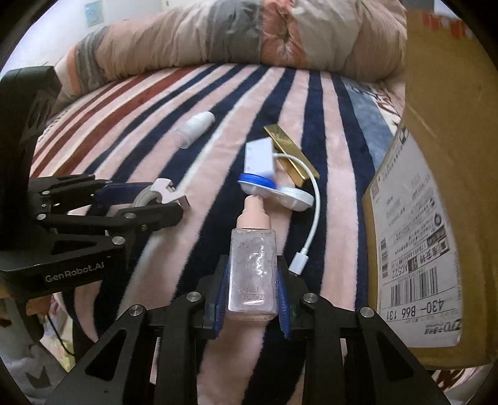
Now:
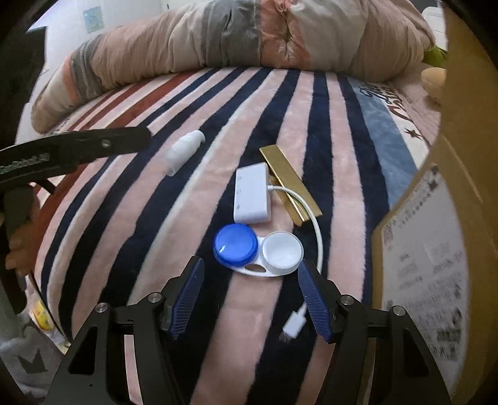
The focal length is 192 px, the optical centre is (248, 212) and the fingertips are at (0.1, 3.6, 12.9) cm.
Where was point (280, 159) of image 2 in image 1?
[282, 135]
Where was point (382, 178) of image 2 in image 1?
[369, 157]
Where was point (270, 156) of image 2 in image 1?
[274, 133]
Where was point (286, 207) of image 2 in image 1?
[288, 172]
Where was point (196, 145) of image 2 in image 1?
[207, 123]
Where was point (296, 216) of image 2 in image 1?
[297, 178]
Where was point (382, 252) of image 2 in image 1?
[372, 206]
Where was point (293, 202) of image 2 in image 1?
[295, 166]
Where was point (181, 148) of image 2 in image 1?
[195, 124]
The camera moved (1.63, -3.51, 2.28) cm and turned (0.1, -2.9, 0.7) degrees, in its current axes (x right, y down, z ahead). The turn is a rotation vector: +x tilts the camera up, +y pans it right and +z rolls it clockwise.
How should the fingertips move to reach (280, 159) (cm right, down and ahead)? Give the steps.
Match in image 1: (282, 135)
Lens distortion: too large to triangulate
Depth by eye ≈ 16.9 cm
Right of the camera ≈ 2.9 cm
Down from the camera ≈ -4.8 cm
From the fingertips = (right, down, depth) − fingertips = (2.9, -4.8, 16.9) − (0.1, 3.6, 12.9) = (2.8, -8.4, 4.0) cm
Is that point where the fingertips would close? no
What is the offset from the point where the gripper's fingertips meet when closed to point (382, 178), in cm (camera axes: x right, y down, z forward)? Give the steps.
Match in image 1: (369, 157)
Lens distortion: too large to triangulate
Depth by eye ≈ 17.0 cm
Right of the camera ≈ 14.6 cm
Down from the camera ≈ -3.7 cm
From the fingertips = (right, down, depth) − fingertips = (14.6, -3.7, 17.0) − (0.1, 3.6, 12.9) = (14.5, -7.3, 4.1) cm
Is that point where the fingertips would close? no
